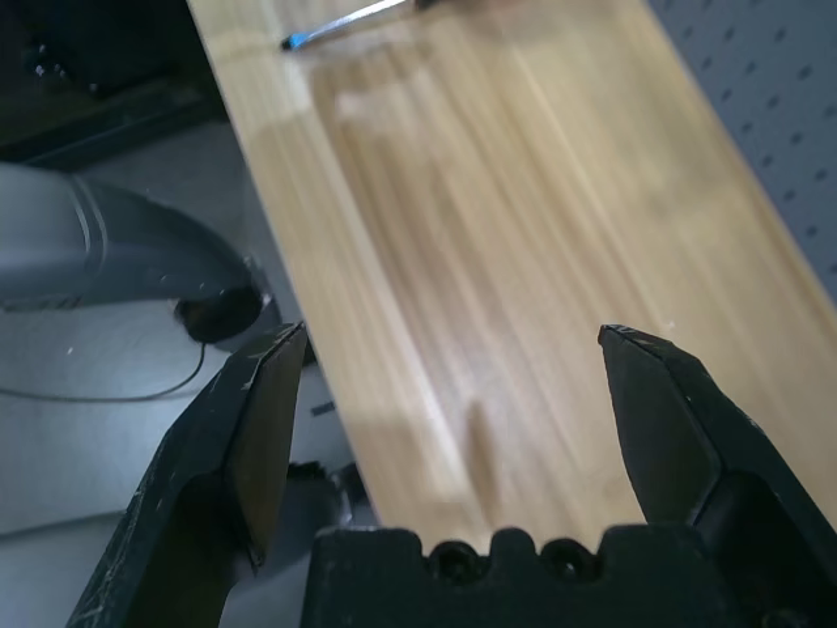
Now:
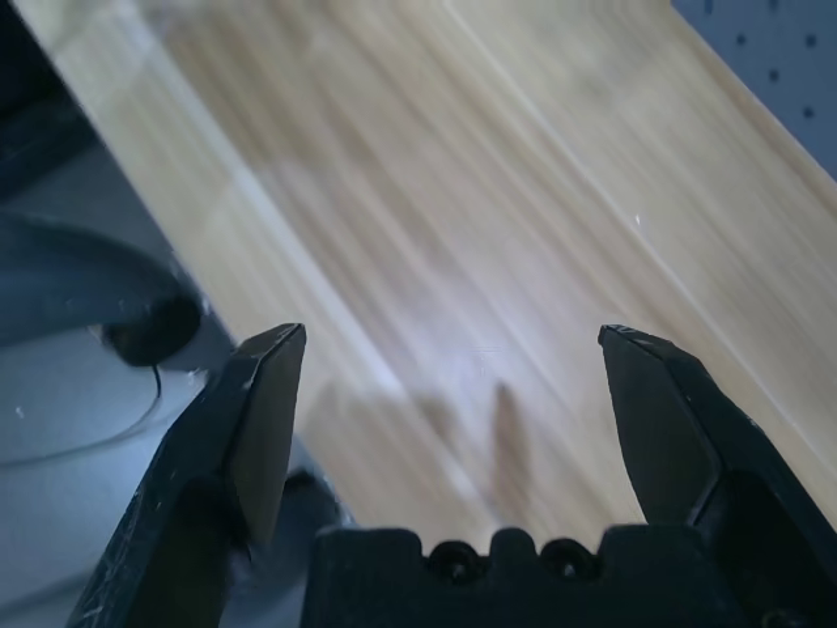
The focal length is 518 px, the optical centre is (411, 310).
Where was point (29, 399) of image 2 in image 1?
[80, 344]
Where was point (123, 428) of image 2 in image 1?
[156, 390]
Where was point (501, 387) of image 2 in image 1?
[525, 438]
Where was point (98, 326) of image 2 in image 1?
[177, 300]
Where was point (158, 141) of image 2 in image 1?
[287, 170]
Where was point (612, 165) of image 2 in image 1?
[660, 272]
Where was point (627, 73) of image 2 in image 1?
[688, 197]
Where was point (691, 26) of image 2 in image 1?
[752, 169]
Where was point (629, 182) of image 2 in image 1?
[671, 290]
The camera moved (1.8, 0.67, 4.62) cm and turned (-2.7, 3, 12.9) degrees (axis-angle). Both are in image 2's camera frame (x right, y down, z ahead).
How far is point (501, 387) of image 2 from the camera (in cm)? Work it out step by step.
Same point in image 1: (525, 438)
Lens distortion: small
With the camera's turn undone = (525, 438) rotated by (2.7, -3, -12.9) degrees = (519, 386)
Parallax in x = 519 - 501 = 18 px
Pixels from centre = 519 - 411 = 108 px
Depth = (focal length × move right - pixels from centre × move ahead) / parallax = (518 × 1.8 - 108 × 4.62) / 18 = (932.4 - 498.96) / 18 = 433.44 / 18 = 24.1 cm
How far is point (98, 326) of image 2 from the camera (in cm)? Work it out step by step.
Same point in image 1: (177, 300)
Lens distortion: small
With the camera's turn undone = (177, 300) rotated by (2.7, -3, -12.9) degrees = (145, 332)
Parallax in x = 145 - 98 = 47 px
Pixels from centre = 145 - 411 = -266 px
Depth = (focal length × move right - pixels from centre × move ahead) / parallax = (518 × 1.8 - (-266) × 4.62) / 47 = (932.4 - (-1228.92)) / 47 = 2161.32 / 47 = 46.0 cm
